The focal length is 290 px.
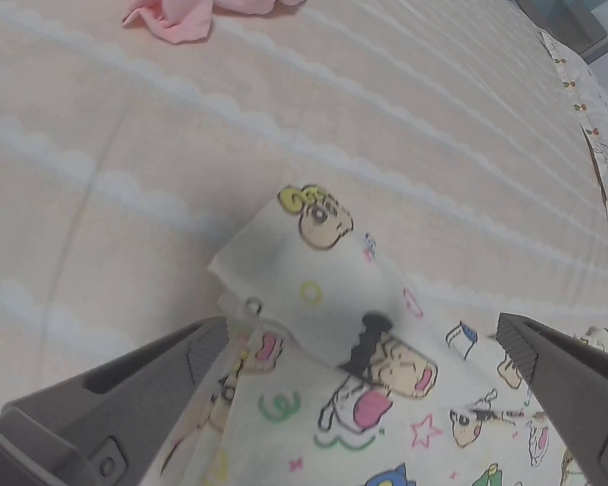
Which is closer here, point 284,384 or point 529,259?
point 284,384

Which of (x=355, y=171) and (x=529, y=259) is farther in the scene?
(x=529, y=259)

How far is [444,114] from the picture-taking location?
268 millimetres

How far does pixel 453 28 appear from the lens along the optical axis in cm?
34.6

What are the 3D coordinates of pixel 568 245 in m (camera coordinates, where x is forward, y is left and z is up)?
(0.329, -0.396, -0.025)

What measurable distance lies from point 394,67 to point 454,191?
5.82 inches

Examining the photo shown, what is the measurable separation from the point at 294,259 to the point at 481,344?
0.16 metres

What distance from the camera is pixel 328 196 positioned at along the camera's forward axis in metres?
0.17

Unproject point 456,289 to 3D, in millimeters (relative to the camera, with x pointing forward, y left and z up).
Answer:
(221, -124, -43)

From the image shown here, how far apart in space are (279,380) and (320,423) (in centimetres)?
3.0

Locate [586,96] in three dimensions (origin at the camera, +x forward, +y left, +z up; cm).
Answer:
(53.0, -85.2, 40.9)

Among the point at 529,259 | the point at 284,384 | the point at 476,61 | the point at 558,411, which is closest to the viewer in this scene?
the point at 558,411

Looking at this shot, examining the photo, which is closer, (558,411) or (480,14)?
(558,411)

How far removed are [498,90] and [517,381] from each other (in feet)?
1.38

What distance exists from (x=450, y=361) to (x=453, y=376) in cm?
1.1

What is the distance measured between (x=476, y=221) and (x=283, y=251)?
8.04 inches

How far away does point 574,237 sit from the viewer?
345 mm

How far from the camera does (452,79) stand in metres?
0.29

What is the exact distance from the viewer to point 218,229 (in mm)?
166

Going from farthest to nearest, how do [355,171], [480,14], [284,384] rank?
[480,14]
[355,171]
[284,384]

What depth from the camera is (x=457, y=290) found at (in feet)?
0.73

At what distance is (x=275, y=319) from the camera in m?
0.14

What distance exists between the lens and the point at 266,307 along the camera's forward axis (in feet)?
0.45
